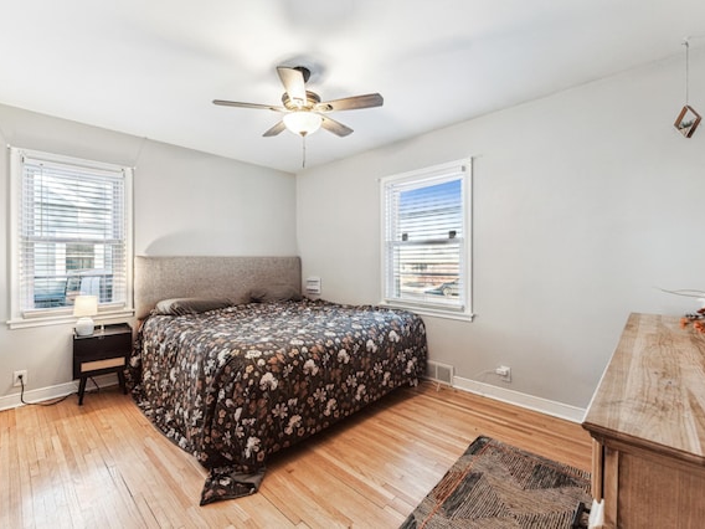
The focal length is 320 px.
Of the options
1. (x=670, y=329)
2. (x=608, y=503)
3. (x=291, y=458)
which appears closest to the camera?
(x=608, y=503)

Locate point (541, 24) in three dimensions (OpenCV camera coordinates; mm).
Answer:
(1056, -1341, 1796)

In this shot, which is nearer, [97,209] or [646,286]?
[646,286]

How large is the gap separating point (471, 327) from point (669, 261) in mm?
1464

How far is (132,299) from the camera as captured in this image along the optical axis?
3294 mm

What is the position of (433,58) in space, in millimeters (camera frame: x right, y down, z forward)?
(529, -1340, 2100)

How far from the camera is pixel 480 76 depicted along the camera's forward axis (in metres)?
2.30

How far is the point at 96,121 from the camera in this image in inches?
117

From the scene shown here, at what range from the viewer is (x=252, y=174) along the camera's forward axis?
14.0 ft

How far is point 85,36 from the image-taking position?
6.18ft

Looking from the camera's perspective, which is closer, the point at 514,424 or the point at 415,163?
the point at 514,424

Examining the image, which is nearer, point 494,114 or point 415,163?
point 494,114

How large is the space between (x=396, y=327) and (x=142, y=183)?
2.99 meters

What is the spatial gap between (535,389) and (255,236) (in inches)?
140

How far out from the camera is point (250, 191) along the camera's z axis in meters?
4.25

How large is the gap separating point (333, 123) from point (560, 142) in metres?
1.78

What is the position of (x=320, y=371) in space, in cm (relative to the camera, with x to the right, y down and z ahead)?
(-22, 74, 222)

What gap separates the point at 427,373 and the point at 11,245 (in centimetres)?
388

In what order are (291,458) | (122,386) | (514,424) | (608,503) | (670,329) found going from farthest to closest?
1. (122,386)
2. (514,424)
3. (291,458)
4. (670,329)
5. (608,503)

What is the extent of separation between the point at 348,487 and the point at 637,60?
10.6ft

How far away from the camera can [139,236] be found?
3345mm

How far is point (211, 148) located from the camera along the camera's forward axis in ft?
12.1

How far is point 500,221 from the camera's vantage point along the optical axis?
9.32 feet
